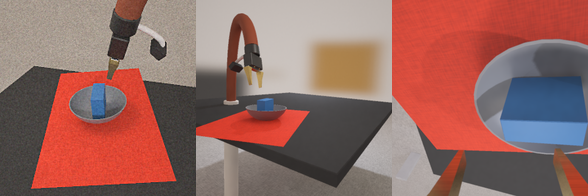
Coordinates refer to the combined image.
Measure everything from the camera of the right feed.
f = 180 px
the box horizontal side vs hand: Right
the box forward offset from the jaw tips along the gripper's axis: 65 mm
